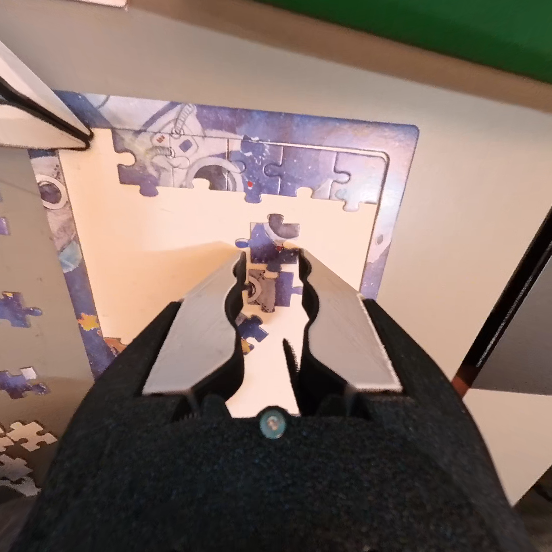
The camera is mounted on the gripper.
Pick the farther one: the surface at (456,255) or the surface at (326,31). The surface at (456,255) sits farther back.
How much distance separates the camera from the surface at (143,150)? About 13.0 centimeters.
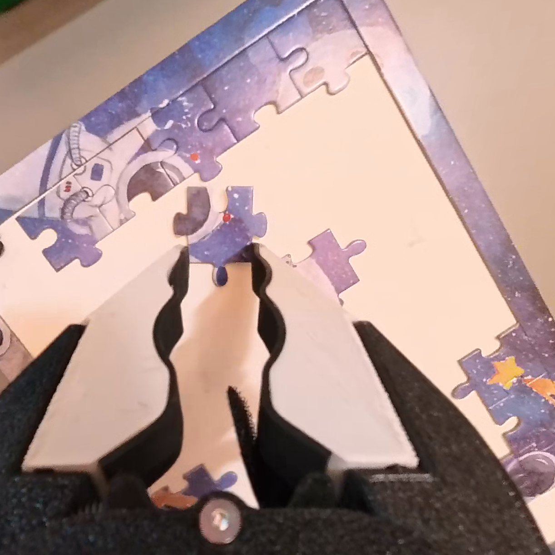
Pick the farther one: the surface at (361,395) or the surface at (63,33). The surface at (63,33) sits farther back.
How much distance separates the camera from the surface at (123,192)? About 14.4 centimeters.
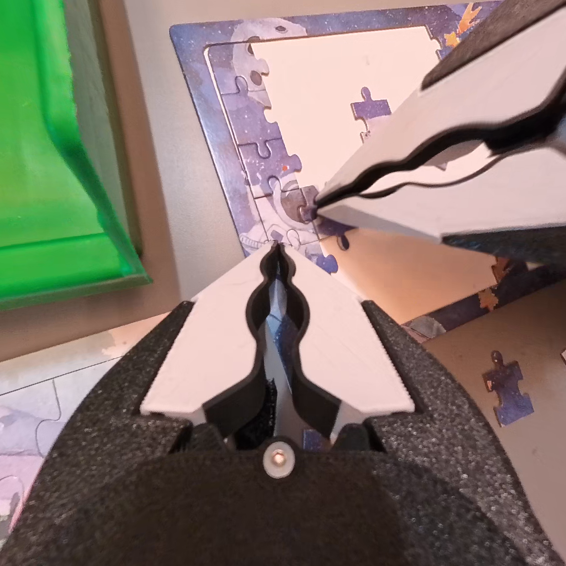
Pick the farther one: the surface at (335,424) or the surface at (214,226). The surface at (214,226) sits farther back.
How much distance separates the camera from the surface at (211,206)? About 15.1 centimeters.
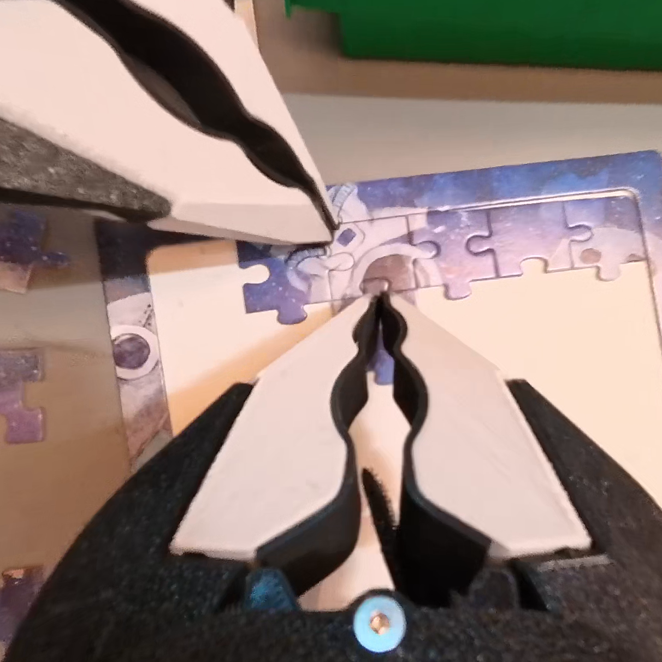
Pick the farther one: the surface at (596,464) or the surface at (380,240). The surface at (380,240) sits farther back.
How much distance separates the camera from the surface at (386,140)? About 16.6 centimeters.
